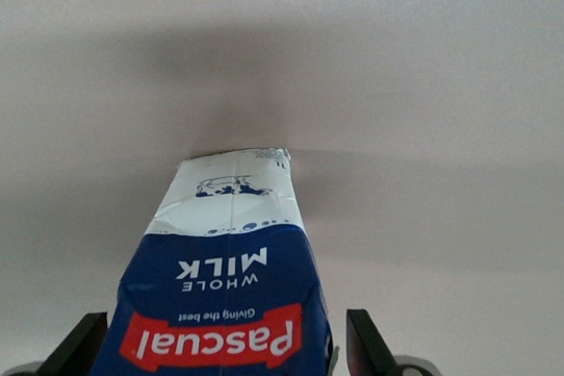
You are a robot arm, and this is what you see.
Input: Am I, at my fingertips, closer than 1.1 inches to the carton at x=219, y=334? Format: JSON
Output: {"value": false}
